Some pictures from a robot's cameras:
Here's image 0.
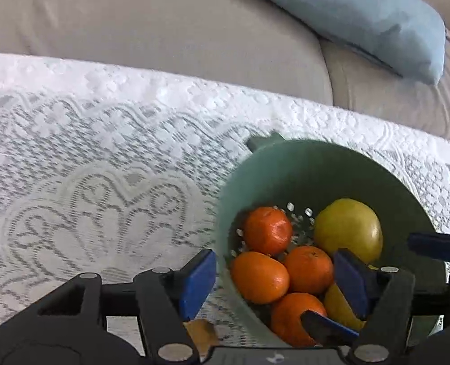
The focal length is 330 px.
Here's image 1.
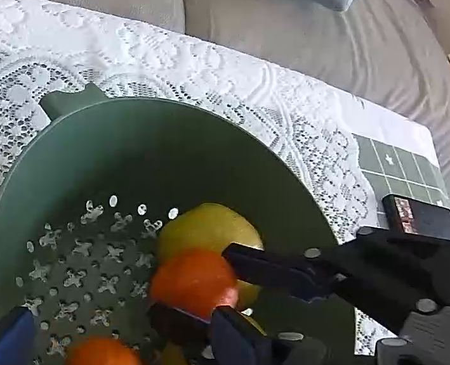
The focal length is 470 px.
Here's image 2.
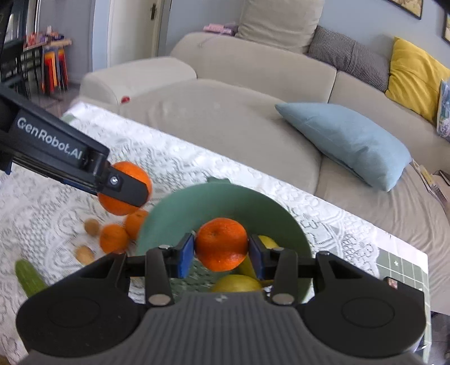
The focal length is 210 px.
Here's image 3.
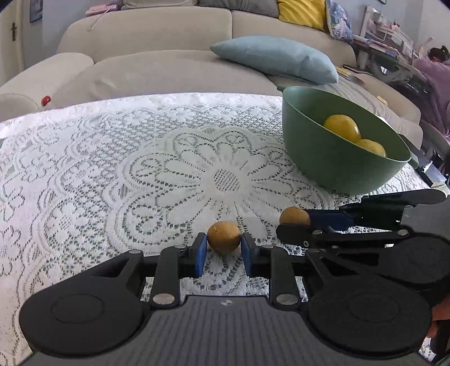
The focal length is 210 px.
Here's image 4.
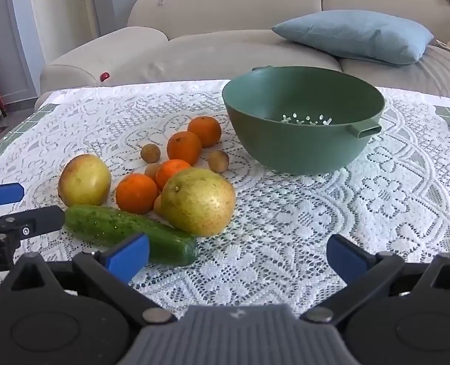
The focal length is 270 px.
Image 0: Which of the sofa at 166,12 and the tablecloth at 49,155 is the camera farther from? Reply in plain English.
The sofa, by depth.

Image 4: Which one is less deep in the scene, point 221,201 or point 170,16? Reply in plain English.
Point 221,201 is closest.

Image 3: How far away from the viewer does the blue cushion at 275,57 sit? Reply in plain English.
The depth is 0.587 m.

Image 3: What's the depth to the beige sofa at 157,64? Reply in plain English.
0.556 m, roughly.

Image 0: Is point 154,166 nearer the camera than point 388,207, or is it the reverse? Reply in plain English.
I'd say point 388,207.

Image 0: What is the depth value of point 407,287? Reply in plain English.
The depth is 0.083 m.

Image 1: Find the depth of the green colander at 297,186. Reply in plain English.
It's 0.281 m away.

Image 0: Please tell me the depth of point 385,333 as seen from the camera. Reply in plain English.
I'd say 0.060 m.

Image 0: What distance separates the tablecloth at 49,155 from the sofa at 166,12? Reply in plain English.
Estimated: 0.340 m.

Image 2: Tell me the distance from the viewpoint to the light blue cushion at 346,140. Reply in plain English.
Maybe 0.508 m.

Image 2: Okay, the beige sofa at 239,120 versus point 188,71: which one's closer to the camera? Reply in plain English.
The beige sofa at 239,120 is closer.

